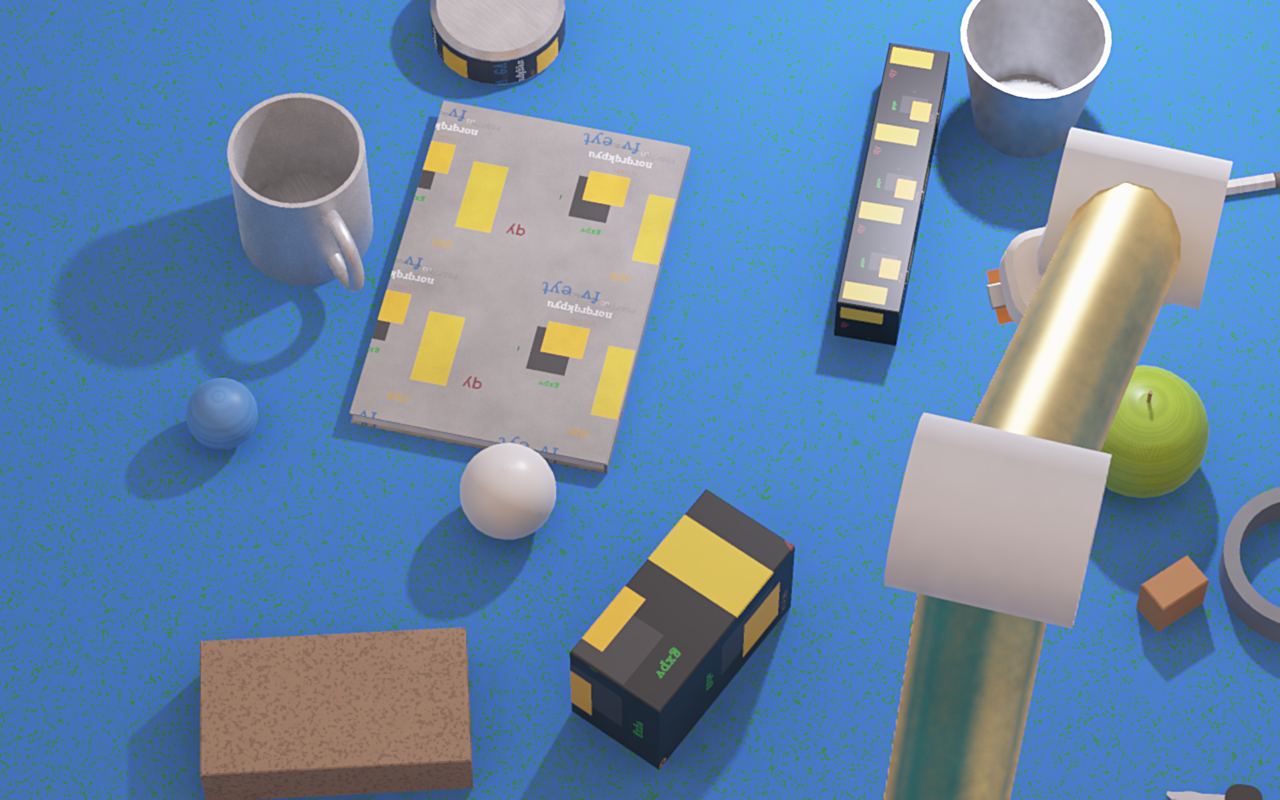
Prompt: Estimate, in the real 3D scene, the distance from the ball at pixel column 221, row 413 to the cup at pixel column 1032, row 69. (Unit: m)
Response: 0.56

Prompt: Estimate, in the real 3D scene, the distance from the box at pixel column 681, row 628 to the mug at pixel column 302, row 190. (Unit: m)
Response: 0.42

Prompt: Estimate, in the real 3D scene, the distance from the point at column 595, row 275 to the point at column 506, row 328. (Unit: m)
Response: 0.07

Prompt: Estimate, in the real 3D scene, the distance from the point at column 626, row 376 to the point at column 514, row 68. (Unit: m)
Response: 0.23

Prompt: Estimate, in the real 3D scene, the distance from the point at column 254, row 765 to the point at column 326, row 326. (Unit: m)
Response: 0.31

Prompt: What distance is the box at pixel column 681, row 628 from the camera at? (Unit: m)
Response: 2.24

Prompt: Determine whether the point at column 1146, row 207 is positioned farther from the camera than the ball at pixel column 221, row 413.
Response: no

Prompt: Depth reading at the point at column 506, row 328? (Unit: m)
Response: 2.41

